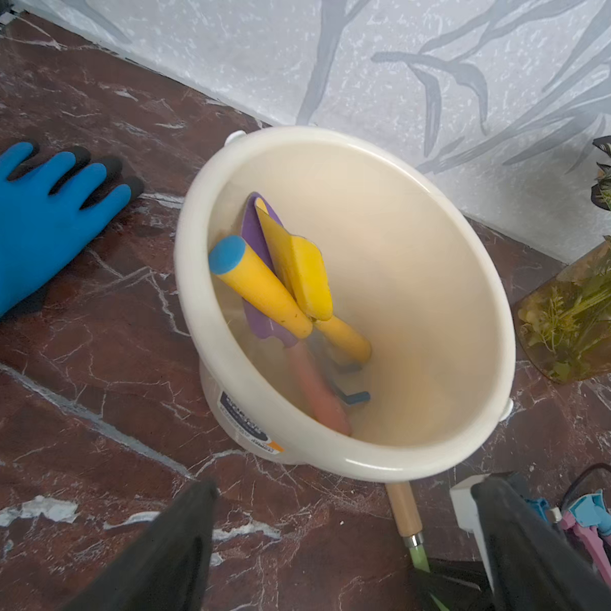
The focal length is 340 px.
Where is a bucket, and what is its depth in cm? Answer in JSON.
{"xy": [416, 289], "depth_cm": 30.8}
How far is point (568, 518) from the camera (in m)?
0.40
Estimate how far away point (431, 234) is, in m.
0.28
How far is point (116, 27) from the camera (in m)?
0.44
